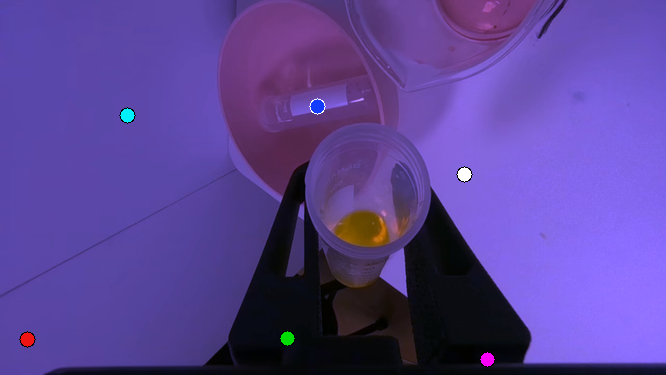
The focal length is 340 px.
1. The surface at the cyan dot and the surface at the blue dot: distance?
0.171 m
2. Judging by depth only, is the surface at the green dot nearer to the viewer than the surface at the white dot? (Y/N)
Y
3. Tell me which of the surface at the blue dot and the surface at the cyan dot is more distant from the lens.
The surface at the cyan dot
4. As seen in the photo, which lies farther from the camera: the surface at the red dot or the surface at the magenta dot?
The surface at the red dot
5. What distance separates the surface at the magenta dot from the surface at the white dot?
0.219 m
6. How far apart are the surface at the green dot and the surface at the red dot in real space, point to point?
0.390 m
